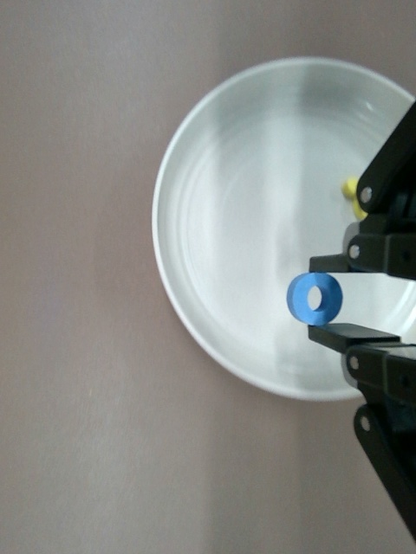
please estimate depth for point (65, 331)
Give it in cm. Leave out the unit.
19.9

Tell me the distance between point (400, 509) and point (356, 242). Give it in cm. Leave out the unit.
8.2

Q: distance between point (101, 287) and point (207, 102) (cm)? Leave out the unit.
12.4

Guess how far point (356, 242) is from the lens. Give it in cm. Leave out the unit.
11.7

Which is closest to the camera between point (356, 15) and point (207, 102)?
point (207, 102)

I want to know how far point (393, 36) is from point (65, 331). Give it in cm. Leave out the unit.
29.3

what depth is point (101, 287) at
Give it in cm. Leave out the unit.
20.3

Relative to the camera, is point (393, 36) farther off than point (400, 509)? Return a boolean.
True

